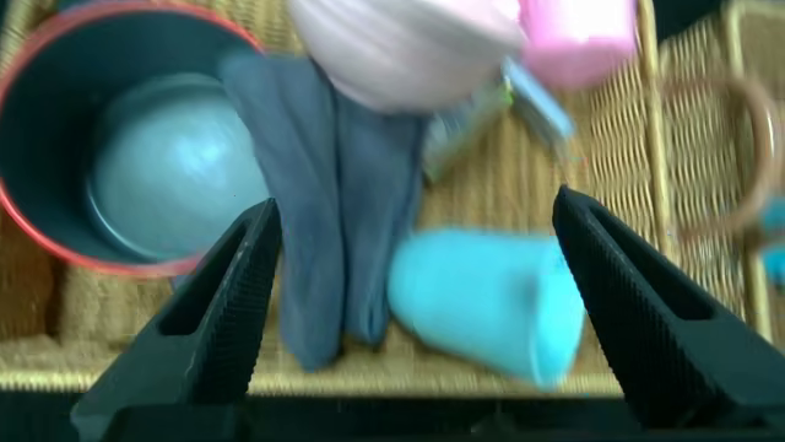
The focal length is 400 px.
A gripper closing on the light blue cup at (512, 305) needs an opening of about 0.072 meters.
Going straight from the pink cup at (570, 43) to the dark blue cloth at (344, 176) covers 0.184 meters.
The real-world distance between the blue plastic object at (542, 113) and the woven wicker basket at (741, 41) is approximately 0.163 meters.
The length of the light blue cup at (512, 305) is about 0.114 meters.
